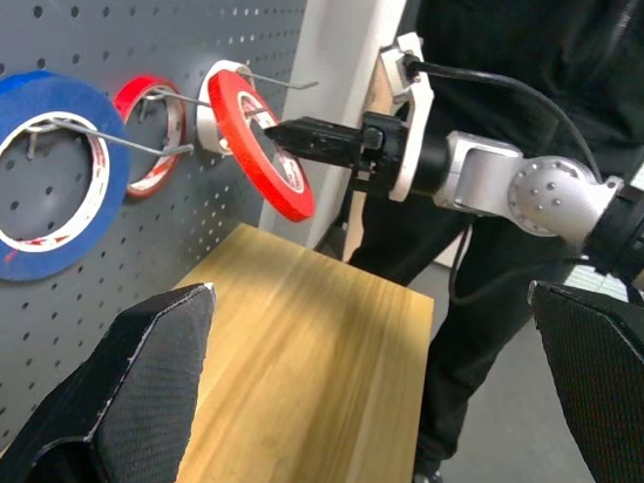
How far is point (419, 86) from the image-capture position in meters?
0.333

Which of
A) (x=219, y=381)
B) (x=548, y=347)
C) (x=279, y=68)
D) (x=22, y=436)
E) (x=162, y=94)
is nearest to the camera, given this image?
(x=22, y=436)

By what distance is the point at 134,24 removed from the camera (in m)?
0.295

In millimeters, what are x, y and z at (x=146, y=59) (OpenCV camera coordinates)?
(-119, -124, 315)

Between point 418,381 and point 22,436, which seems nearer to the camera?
point 22,436

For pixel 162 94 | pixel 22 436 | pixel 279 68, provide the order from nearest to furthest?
1. pixel 22 436
2. pixel 162 94
3. pixel 279 68

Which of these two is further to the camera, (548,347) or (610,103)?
(610,103)

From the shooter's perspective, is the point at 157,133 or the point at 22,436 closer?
the point at 22,436

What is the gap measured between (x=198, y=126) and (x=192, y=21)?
0.083 metres

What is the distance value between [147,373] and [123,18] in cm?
28.2

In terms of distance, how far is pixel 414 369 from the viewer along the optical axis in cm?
47.4

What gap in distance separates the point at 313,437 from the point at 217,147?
0.266m

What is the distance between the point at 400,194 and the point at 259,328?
0.664 ft

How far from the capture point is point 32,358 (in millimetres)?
307

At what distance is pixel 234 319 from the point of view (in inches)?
18.28

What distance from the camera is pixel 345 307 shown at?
0.534 m

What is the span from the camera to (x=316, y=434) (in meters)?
0.379

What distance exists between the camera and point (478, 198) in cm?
36.2

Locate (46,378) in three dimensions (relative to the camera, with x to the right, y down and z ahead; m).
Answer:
(-0.200, 0.099, 0.328)

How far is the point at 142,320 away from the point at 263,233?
1.811ft

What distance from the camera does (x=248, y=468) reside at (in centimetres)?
33.9

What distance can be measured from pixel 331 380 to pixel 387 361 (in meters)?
0.074

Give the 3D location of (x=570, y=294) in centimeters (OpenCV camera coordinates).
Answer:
(4.9, 1.1, 8.9)
